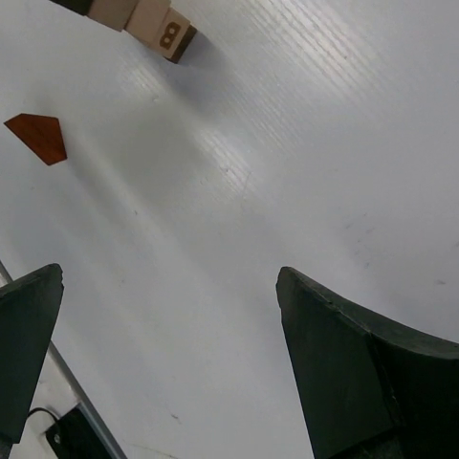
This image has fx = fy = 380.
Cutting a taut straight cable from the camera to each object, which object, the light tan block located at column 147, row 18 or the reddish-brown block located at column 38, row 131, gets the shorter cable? The light tan block.
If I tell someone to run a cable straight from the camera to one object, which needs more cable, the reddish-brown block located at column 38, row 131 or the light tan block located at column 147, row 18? The reddish-brown block.
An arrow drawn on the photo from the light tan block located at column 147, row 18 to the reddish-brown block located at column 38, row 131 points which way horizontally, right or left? Left.
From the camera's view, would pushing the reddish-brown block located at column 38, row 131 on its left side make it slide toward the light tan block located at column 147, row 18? Yes.
